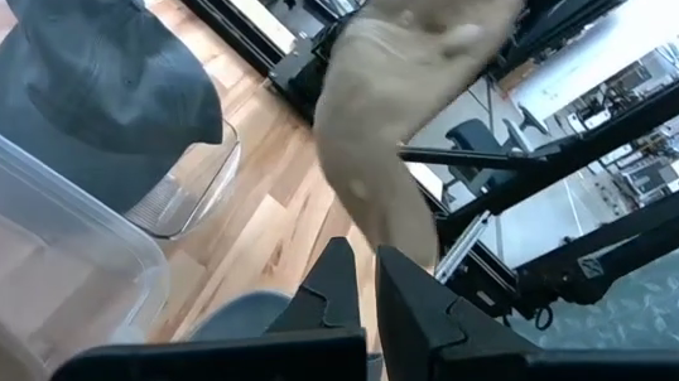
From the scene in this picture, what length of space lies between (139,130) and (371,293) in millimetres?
326

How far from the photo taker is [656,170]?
4083 mm

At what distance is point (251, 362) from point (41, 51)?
0.350 m

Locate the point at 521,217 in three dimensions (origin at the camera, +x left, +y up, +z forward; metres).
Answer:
(-1.592, -0.238, 3.517)

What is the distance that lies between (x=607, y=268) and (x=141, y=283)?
80.3 centimetres

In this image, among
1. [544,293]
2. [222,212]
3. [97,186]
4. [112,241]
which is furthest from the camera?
[544,293]

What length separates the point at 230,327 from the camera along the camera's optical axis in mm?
399

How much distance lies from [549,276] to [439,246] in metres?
0.244

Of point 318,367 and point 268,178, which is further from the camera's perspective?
point 268,178

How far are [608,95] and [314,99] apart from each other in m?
4.681

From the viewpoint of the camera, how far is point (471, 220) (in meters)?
0.739

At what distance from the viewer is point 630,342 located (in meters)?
2.079

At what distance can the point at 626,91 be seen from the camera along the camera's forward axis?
4.106 meters

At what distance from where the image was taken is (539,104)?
4.549 m

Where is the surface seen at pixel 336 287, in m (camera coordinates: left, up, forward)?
(0.001, -0.018, 0.077)

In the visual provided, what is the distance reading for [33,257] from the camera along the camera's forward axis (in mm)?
328

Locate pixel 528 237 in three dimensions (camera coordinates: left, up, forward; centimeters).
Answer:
(-159.7, -40.1, 340.4)

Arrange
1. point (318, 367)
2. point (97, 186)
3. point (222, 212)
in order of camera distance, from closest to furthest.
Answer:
point (318, 367) → point (97, 186) → point (222, 212)

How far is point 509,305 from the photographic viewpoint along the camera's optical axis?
0.831 metres

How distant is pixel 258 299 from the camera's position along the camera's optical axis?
418 mm

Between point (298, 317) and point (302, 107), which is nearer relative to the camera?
point (298, 317)

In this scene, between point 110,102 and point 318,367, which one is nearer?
point 318,367

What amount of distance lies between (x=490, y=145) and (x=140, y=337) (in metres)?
2.325
